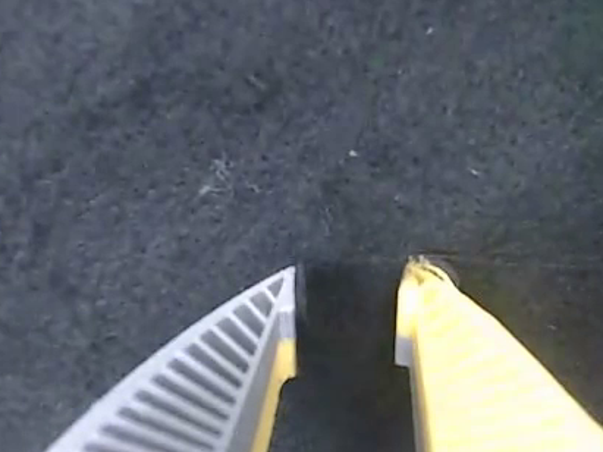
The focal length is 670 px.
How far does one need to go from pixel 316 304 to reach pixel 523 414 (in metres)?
0.046

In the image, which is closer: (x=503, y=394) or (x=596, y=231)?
(x=503, y=394)

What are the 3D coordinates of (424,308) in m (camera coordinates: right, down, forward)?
(0.021, 0.014, 0.111)

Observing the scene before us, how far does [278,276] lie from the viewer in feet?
0.390

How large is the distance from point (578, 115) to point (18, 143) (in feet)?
0.320

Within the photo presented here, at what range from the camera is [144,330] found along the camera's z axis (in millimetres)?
128

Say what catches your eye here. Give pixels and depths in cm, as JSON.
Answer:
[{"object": "black table cloth", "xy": [106, 63], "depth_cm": 11.4}]

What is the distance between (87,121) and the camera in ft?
0.385

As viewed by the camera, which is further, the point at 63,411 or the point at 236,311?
the point at 63,411

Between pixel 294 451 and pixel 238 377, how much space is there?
43 mm

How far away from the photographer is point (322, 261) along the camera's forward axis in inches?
4.81

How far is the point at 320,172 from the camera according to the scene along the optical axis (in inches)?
4.62

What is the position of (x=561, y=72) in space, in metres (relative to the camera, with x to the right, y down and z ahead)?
(0.044, -0.026, 0.110)

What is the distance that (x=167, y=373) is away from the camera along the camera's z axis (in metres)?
0.098

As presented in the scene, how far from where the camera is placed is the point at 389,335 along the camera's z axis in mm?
126

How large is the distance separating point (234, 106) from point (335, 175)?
0.021 metres

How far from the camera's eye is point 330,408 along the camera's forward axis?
0.131 m
